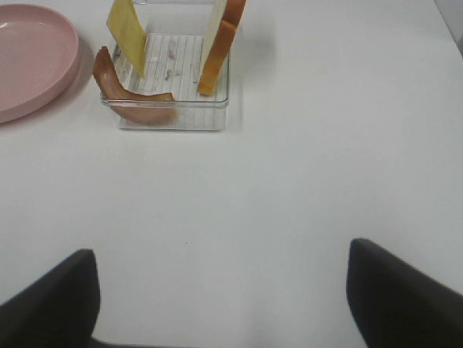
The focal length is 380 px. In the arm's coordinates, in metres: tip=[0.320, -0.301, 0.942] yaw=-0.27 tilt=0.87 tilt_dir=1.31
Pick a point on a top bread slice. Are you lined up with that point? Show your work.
Top bread slice: at (212, 65)
Spot straight below the gripper: (213, 340)
Error right in the image ≈ -0.002 m
Error up in the image ≈ 0.276 m
Image right, in the arm's axes = (cos(yaw), sin(yaw)) = (cos(-0.27), sin(-0.27)) = (0.964, -0.267)
Image up, in the arm's axes = (-sin(yaw), cos(yaw)) = (0.267, 0.964)
Move = error right * image right + error up * image up = -0.002 * (0.964, -0.267) + 0.276 * (0.267, 0.964) = (0.072, 0.267) m
Target = tip + move = (0.320, -0.301) + (0.072, 0.267) = (0.392, -0.034) m
Length of the move = sqrt(0.072^2 + 0.267^2) = 0.277 m
Lined up (within 0.02 m)? 0.277 >= 0.02, so no
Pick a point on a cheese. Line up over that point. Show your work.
Cheese: at (123, 23)
Spot straight below the gripper: (213, 340)
Error right in the image ≈ -0.107 m
Error up in the image ≈ 0.340 m
Image right, in the arm's axes = (cos(yaw), sin(yaw)) = (cos(-0.27), sin(-0.27)) = (0.964, -0.267)
Image up, in the arm's axes = (-sin(yaw), cos(yaw)) = (0.267, 0.964)
Move = error right * image right + error up * image up = -0.107 * (0.964, -0.267) + 0.340 * (0.267, 0.964) = (-0.012, 0.356) m
Target = tip + move = (0.320, -0.301) + (-0.012, 0.356) = (0.308, 0.055) m
Length of the move = sqrt((-0.012)^2 + 0.356^2) = 0.356 m
Already lined up (within 0.02 m)? 0.356 >= 0.02, so no
